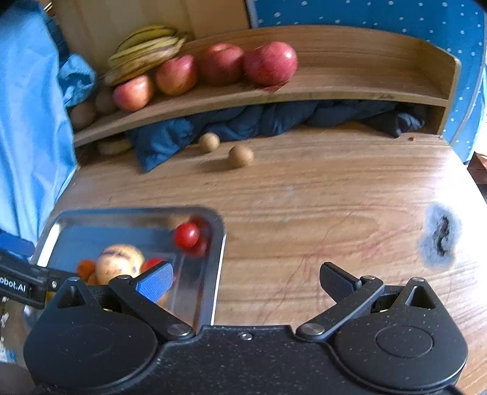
I'm about to grab the red cherry tomato at pixel [186, 233]. How wide is it in m?
0.026m.

Does the small round brown fruit at pixel [240, 155] measure wider than 0.02m across?
(A) No
(B) Yes
B

Do you think the small round brown fruit at pixel [240, 155] or the red cherry tomato at pixel [186, 233] is closer to the camera?
(A) the small round brown fruit
(B) the red cherry tomato
B

